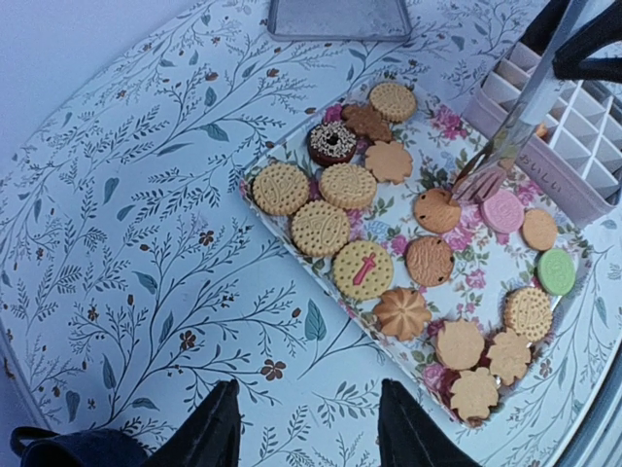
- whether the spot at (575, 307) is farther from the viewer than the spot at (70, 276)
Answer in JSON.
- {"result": false}
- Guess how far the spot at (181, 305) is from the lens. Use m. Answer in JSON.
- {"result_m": 0.265}
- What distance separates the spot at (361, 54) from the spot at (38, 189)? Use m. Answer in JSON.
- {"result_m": 0.432}
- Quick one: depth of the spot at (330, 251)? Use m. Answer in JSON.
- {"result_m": 0.259}
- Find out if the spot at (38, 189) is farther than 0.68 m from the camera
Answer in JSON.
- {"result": false}
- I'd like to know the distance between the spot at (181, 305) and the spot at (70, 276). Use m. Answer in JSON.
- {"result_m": 0.138}
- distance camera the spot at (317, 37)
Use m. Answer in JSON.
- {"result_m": 0.359}
